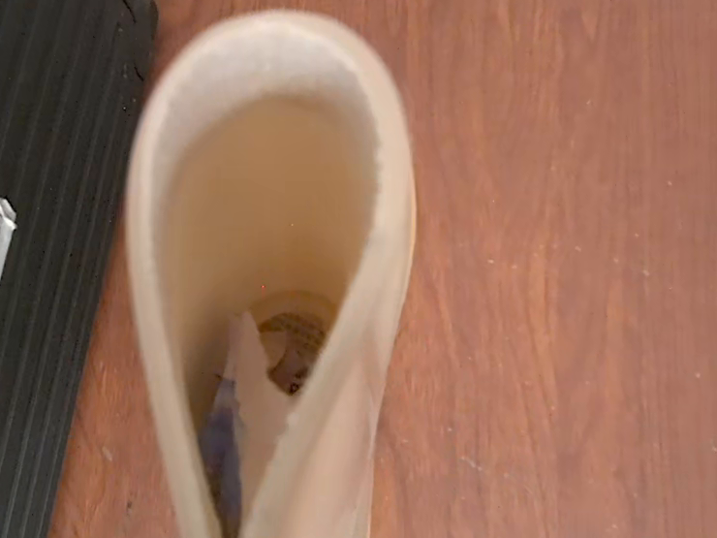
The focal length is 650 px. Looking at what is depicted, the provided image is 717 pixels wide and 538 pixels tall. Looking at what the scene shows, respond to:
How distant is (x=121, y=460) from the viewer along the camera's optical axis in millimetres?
328

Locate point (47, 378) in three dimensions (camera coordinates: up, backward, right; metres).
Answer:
(-0.046, -0.278, -0.140)

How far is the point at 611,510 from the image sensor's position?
331 millimetres

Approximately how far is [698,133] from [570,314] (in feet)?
0.348

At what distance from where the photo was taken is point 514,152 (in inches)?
13.80

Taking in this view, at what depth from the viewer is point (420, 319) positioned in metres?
0.340

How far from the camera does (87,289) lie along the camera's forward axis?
0.302 metres

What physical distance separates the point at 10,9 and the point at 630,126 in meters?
0.294

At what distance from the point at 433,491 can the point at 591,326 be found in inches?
4.15

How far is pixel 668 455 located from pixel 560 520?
0.182ft

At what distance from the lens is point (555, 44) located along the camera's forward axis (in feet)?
1.171

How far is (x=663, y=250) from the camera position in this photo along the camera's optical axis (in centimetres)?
34.5

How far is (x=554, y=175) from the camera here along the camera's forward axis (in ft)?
1.146

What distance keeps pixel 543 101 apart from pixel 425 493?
0.632 ft

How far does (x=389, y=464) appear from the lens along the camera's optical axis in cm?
33.2

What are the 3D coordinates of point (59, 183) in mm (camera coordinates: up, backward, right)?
(33, -255, -127)

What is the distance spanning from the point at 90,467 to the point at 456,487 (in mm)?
182

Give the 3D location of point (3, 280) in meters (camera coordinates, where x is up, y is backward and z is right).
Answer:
(-0.005, -0.225, -0.133)
